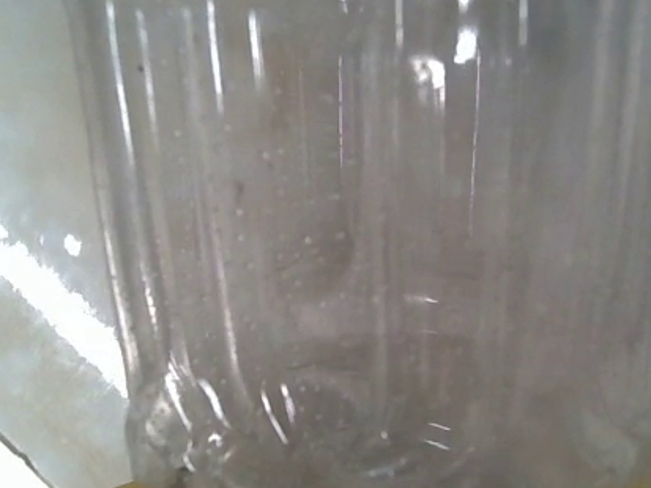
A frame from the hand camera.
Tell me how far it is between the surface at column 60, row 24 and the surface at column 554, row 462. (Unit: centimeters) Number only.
12.3
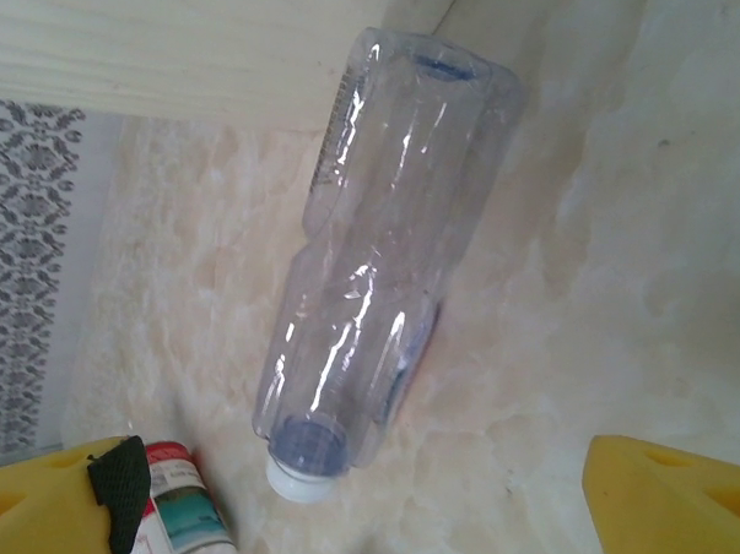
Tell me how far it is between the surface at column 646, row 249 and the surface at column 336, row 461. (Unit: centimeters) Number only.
13.9
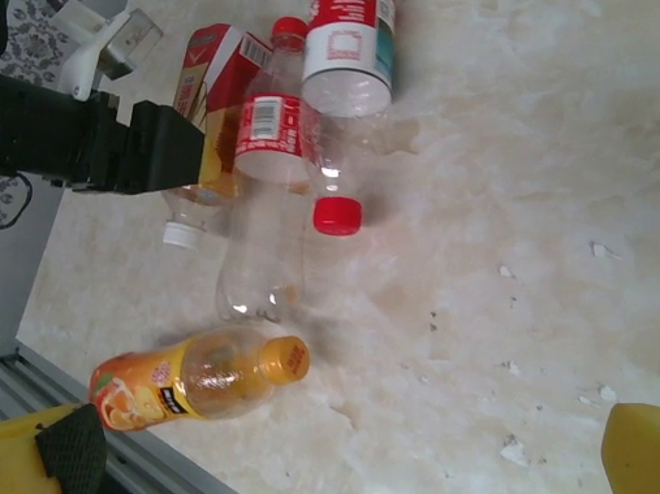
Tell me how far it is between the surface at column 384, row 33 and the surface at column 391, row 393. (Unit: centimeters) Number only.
23.8
